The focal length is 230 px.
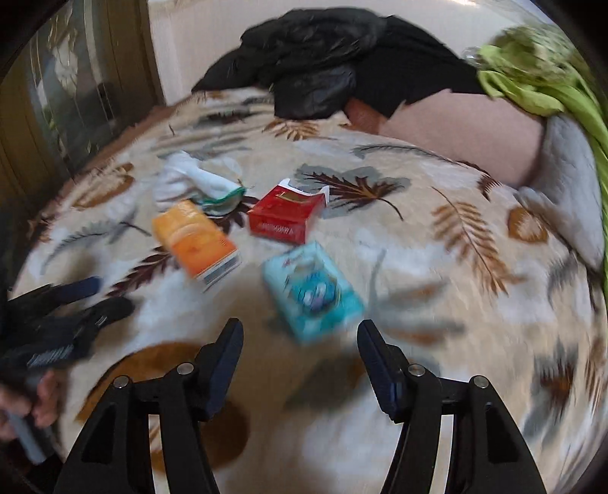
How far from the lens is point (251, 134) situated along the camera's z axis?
360mm

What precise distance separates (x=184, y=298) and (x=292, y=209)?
0.415 ft

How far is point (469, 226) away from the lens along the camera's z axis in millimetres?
235

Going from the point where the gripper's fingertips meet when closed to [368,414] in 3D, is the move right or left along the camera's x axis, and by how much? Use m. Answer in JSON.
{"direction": "right", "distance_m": 0.046}

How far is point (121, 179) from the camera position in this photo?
297 millimetres

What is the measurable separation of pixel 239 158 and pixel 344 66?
0.306 m

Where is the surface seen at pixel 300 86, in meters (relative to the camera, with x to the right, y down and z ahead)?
(0.001, -0.352, 0.371)

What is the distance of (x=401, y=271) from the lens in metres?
0.198

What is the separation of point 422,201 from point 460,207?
0.209 feet

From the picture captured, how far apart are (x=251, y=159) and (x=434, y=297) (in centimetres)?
29.0

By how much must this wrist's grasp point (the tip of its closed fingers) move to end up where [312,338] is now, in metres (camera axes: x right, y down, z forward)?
(0.008, 0.015, 0.024)

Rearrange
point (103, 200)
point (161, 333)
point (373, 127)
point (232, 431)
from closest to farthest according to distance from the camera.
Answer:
point (232, 431), point (161, 333), point (103, 200), point (373, 127)

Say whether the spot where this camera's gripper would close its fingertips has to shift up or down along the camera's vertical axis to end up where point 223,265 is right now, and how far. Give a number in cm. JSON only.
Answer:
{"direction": "up", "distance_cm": 3.4}

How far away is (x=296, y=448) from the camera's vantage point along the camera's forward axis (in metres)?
0.116

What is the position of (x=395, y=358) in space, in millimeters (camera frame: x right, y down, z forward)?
(41, 41, 88)

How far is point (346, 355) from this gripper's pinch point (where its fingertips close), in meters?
0.053

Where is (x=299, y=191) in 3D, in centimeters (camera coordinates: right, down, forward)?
(-0.1, -7.3, 23.4)

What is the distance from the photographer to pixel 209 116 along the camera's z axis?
0.410m

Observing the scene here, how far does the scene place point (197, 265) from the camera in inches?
7.02

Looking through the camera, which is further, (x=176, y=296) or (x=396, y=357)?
(x=176, y=296)

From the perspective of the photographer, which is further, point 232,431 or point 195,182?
point 195,182

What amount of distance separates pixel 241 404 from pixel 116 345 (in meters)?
0.123

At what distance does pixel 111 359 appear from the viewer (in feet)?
0.458

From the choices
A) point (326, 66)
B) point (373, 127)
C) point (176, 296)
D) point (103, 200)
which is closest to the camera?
point (176, 296)

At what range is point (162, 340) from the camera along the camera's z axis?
0.521 feet

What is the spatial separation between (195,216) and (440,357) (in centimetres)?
25.2

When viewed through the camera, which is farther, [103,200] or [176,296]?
[103,200]
